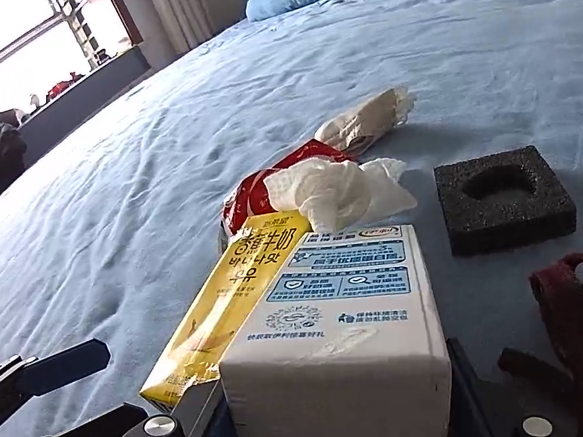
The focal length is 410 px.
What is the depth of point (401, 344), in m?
0.09
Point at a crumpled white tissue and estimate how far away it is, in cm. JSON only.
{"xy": [340, 191], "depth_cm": 21.0}
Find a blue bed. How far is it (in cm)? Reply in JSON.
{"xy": [578, 82], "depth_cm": 30.6}
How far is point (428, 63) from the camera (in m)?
0.44
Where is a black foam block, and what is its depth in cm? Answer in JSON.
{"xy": [505, 201], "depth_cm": 19.5}
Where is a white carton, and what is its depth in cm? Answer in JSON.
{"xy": [340, 333], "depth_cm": 9.4}
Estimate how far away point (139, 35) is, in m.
1.92
